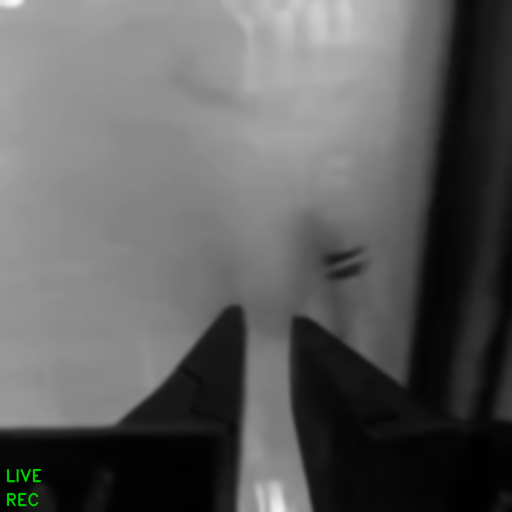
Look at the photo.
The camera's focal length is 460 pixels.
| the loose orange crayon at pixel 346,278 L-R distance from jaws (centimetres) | 1.8 right |
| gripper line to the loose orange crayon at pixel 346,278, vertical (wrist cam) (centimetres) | 1.3 up |
